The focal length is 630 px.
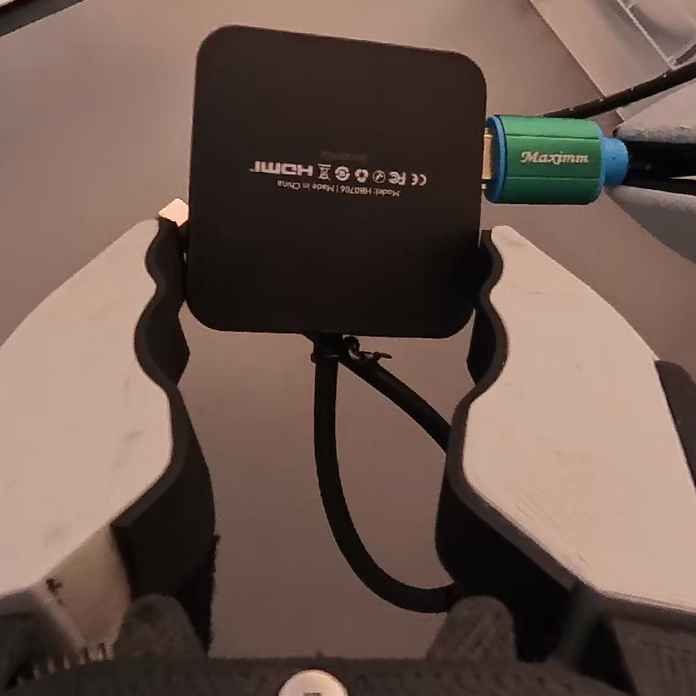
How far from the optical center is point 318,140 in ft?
0.408

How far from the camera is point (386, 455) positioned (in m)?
0.303

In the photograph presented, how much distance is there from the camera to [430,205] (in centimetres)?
13.1

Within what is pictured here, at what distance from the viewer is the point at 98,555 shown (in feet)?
0.223

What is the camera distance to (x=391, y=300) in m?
0.132

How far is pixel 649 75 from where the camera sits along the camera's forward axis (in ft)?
1.176

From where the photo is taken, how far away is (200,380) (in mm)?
283

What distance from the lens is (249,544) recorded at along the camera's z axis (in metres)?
0.277
